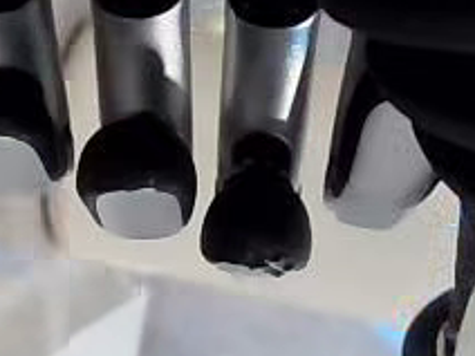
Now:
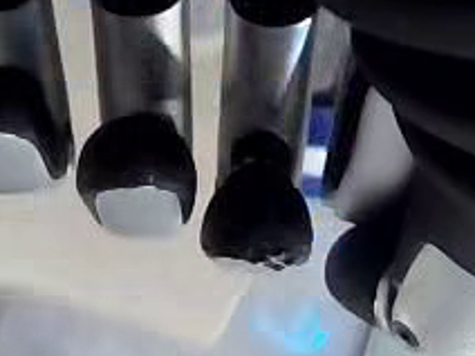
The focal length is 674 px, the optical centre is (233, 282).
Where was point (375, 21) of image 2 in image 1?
on the gripper
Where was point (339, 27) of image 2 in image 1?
on the gripper
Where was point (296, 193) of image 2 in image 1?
on the gripper
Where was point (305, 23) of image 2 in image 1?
on the gripper
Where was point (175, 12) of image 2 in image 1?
on the gripper
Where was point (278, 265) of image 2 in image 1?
on the gripper
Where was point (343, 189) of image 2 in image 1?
on the gripper
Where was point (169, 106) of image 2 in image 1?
on the gripper
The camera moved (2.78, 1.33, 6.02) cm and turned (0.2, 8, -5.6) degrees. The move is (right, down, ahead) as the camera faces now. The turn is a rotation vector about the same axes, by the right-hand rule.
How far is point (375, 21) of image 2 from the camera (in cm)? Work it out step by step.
Same point in image 1: it moves with the camera, so can't triangulate
Depth by eye ~ 6.5 cm
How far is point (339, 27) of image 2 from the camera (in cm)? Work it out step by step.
Same point in image 1: it moves with the camera, so can't triangulate
Depth by eye ~ 10.9 cm
